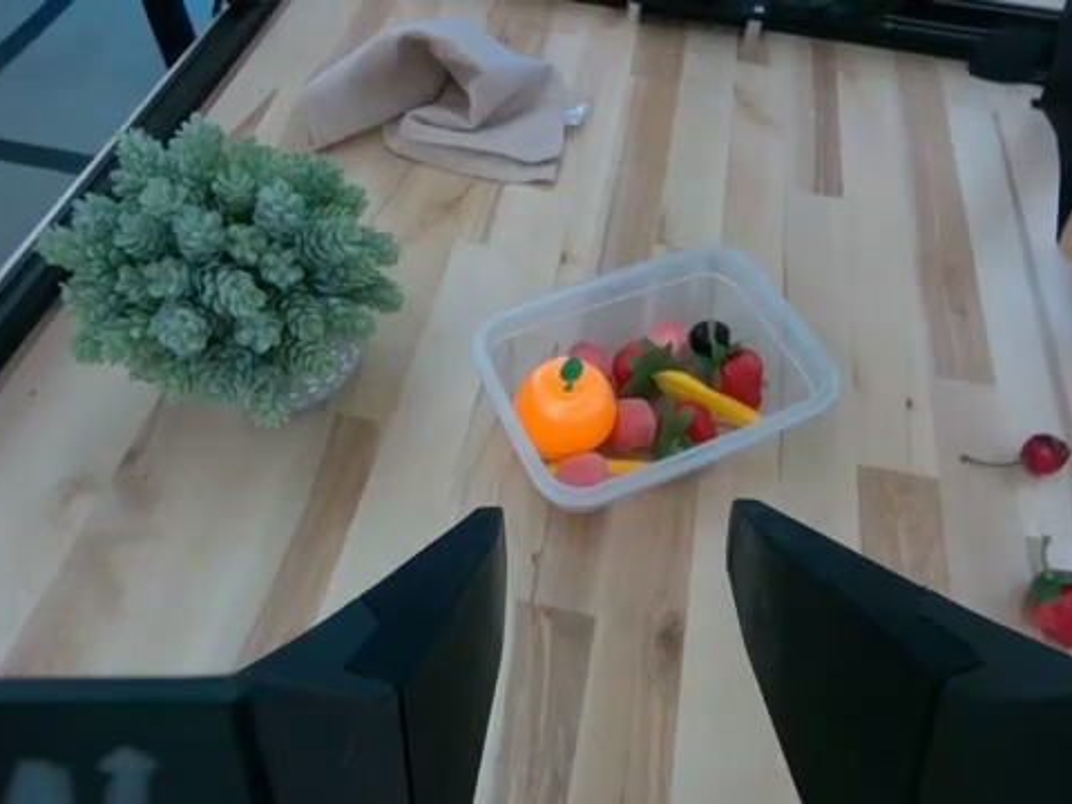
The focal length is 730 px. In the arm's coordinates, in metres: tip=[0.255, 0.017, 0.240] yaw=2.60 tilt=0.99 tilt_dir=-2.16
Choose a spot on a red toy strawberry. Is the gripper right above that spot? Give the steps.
Red toy strawberry: at (1064, 604)
Where the gripper would land: (529, 801)
Offset right in the image: about 0.251 m
Offset up in the image: about 0.080 m
Image right, in the arm's axes = (cos(yaw), sin(yaw)) = (cos(2.60), sin(2.60)) = (-0.857, 0.516)
Image up, in the arm's axes = (-sin(yaw), cos(yaw)) = (-0.516, -0.857)
Move = offset right * image right + offset up * image up = 0.251 * (-0.857, 0.516) + 0.080 * (-0.516, -0.857) = (-0.256, 0.061) m
Goal = tip + move = (0.255, 0.017) + (-0.256, 0.061) = (-0.001, 0.078) m
Distance to move = sqrt((-0.256)^2 + 0.061^2) = 0.263 m
Lined up (within 0.02 m)? 0.263 >= 0.02, so no
